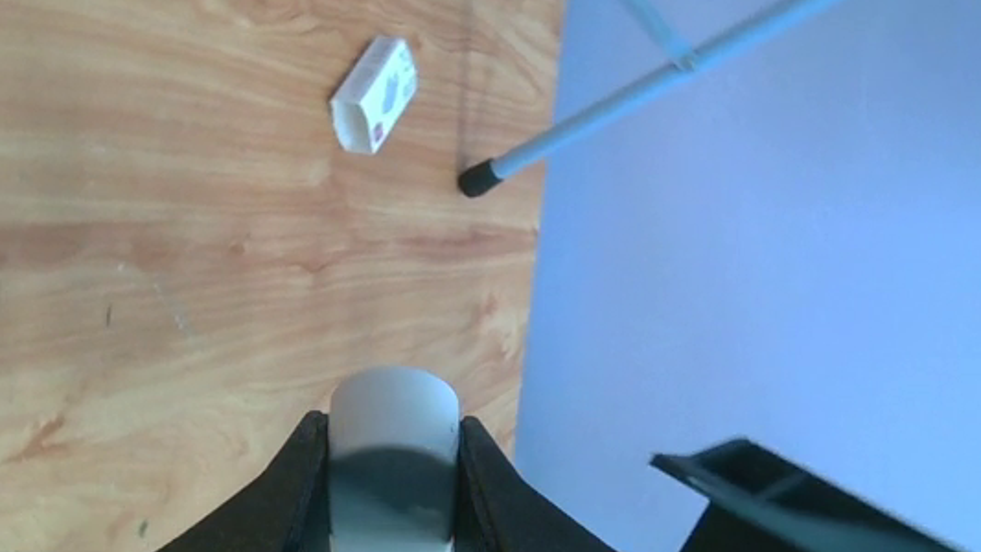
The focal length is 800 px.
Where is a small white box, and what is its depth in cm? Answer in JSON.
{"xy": [374, 92], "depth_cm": 37.2}
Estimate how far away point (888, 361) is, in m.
0.621
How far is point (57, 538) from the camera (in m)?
0.269
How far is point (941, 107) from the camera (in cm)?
58.2
